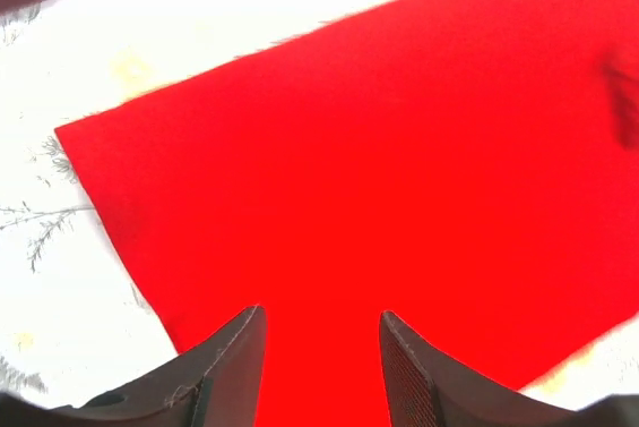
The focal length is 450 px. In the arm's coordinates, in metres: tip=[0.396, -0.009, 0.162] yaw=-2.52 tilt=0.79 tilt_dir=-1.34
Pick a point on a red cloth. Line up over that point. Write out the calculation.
Red cloth: pixel (420, 159)
Going straight down, the gripper lands at: (242, 259)
Gap right in the picture ~ 0.126 m
Gap up in the picture ~ 0.065 m
Picture right, in the arm's axes = (cos(yaw), sin(yaw)) = (cos(-2.52), sin(-2.52)) = (-0.813, -0.582)
Picture up, in the arm's axes = (-sin(yaw), cos(yaw)) = (0.582, -0.813)
Move = gap right * picture right + gap up * picture up = 0.126 * (-0.813, -0.582) + 0.065 * (0.582, -0.813) = (-0.065, -0.126) m
Goal = tip + move = (0.396, -0.009) + (-0.065, -0.126) = (0.331, -0.135) m
Length of the move = sqrt((-0.065)**2 + (-0.126)**2) = 0.142 m
Lined up before moving (within 0.02 m)? 0.142 >= 0.02, so no
